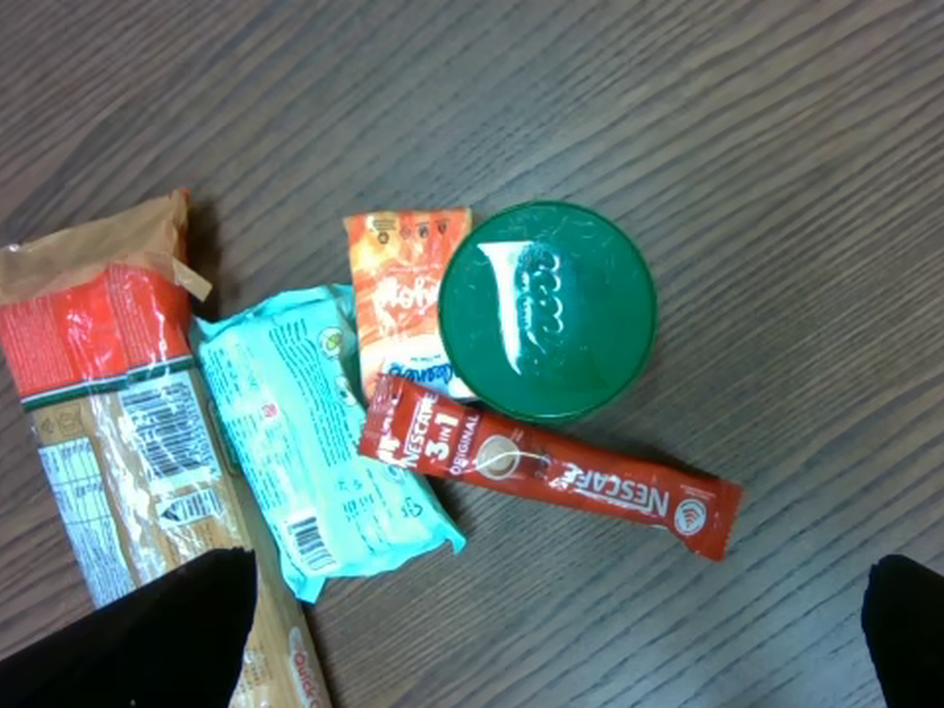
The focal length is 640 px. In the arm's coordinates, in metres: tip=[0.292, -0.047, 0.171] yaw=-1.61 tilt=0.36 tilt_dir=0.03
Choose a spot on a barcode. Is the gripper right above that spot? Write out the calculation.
Barcode: pixel (303, 530)
Going straight down, the gripper lands at: (576, 403)
Gap right in the picture ≈ -0.112 m
Gap up in the picture ≈ -0.051 m
Picture right, in the arm's axes = (cos(yaw), sin(yaw)) = (cos(-1.61), sin(-1.61)) = (-0.039, -0.999)
Picture up, in the arm's axes = (-sin(yaw), cos(yaw)) = (0.999, -0.039)
Move = gap right · picture right + gap up · picture up = -0.112 · (-0.039, -0.999) + (-0.051) · (0.999, -0.039) = (-0.047, 0.114) m
Target = tip + move = (0.292, -0.047) + (-0.047, 0.114) = (0.245, 0.067) m
Length of the move = √((-0.047)² + 0.114²) = 0.123 m
Lined up (within 0.02 m)? 0.123 ≥ 0.02, so no
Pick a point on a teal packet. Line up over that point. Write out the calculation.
Teal packet: pixel (353, 510)
Going straight down, the gripper lands at: (576, 403)
Gap right in the picture ≈ -0.091 m
Gap up in the picture ≈ -0.043 m
Picture right, in the arm's axes = (cos(yaw), sin(yaw)) = (cos(-1.61), sin(-1.61)) = (-0.039, -0.999)
Picture up, in the arm's axes = (-sin(yaw), cos(yaw)) = (0.999, -0.039)
Move = gap right · picture right + gap up · picture up = -0.091 · (-0.039, -0.999) + (-0.043) · (0.999, -0.039) = (-0.039, 0.093) m
Target = tip + move = (0.292, -0.047) + (-0.039, 0.093) = (0.253, 0.046) m
Length of the move = √((-0.039)² + 0.093²) = 0.101 m
Lined up before the move (within 0.02 m)? 0.101 ≥ 0.02, so no
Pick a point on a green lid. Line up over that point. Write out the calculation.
Green lid: pixel (549, 292)
Going straight down, the gripper lands at: (576, 403)
Gap right in the picture ≈ -0.008 m
Gap up in the picture ≈ 0.046 m
Picture right, in the arm's axes = (cos(yaw), sin(yaw)) = (cos(-1.61), sin(-1.61)) = (-0.039, -0.999)
Picture up, in the arm's axes = (-sin(yaw), cos(yaw)) = (0.999, -0.039)
Move = gap right · picture right + gap up · picture up = -0.008 · (-0.039, -0.999) + 0.046 · (0.999, -0.039) = (0.046, 0.006) m
Target = tip + move = (0.292, -0.047) + (0.046, 0.006) = (0.338, -0.041) m
Length of the move = √(0.046² + 0.006²) = 0.046 m
Lined up before the move (within 0.02 m)? 0.046 ≥ 0.02, so no
